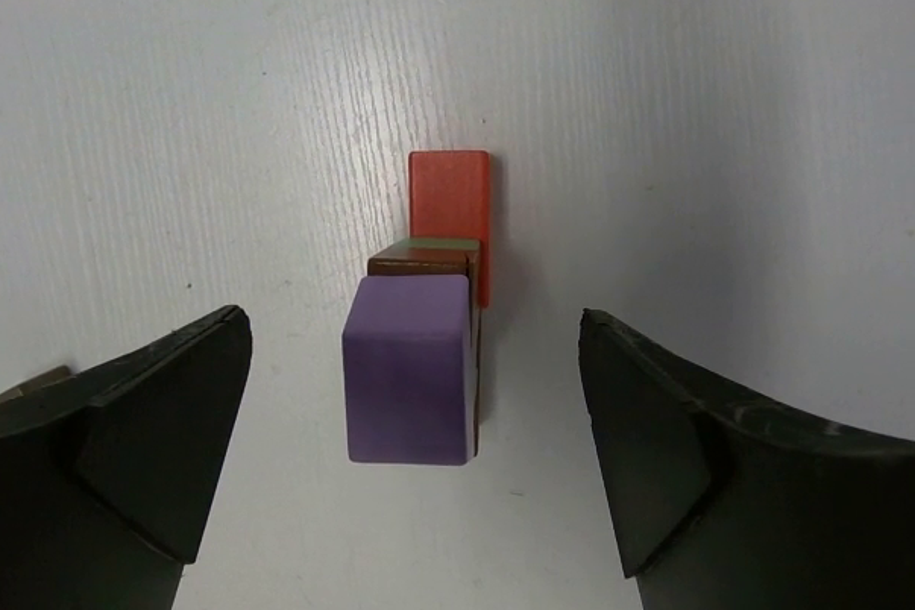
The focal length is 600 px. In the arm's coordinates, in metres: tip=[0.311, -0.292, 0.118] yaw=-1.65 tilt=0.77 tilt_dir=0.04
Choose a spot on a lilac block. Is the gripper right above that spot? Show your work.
Lilac block: at (408, 364)
Going straight down, the gripper lands at: (411, 323)
Offset right in the image ≈ 0.001 m
Offset up in the image ≈ -0.009 m
Image right, in the arm's axes = (cos(yaw), sin(yaw)) = (cos(-1.65), sin(-1.65)) = (-0.079, -0.997)
Image up, in the arm's axes = (-sin(yaw), cos(yaw)) = (0.997, -0.079)
Move = offset right * image right + offset up * image up = 0.001 * (-0.079, -0.997) + (-0.009) * (0.997, -0.079) = (-0.009, 0.000) m
Target = tip + move = (0.311, -0.292) + (-0.009, 0.000) = (0.302, -0.292) m
Length of the move = sqrt((-0.009)^2 + 0.000^2) = 0.009 m
Lined up (within 0.02 m)? 0.009 < 0.02, so yes
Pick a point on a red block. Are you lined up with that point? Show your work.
Red block: at (449, 181)
Going straight down, the gripper lands at: (411, 323)
Offset right in the image ≈ 0.002 m
Offset up in the image ≈ 0.035 m
Image right, in the arm's axes = (cos(yaw), sin(yaw)) = (cos(-1.65), sin(-1.65)) = (-0.079, -0.997)
Image up, in the arm's axes = (-sin(yaw), cos(yaw)) = (0.997, -0.079)
Move = offset right * image right + offset up * image up = 0.002 * (-0.079, -0.997) + 0.035 * (0.997, -0.079) = (0.035, -0.005) m
Target = tip + move = (0.311, -0.292) + (0.035, -0.005) = (0.346, -0.297) m
Length of the move = sqrt(0.035^2 + (-0.005)^2) = 0.035 m
Lined up (within 0.02 m)? 0.035 >= 0.02, so no
